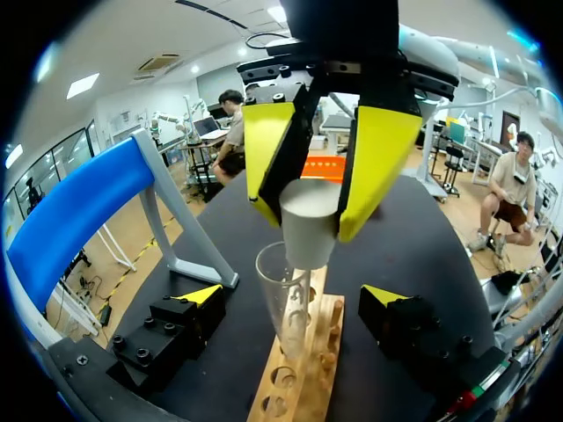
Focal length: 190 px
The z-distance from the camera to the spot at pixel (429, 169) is 255 centimeters.
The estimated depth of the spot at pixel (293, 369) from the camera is 17 centimeters.
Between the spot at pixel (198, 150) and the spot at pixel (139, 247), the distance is 143 centimeters.
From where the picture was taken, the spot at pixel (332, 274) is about 30 centimeters away.
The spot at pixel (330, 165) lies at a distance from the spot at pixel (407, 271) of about 36 centimeters.
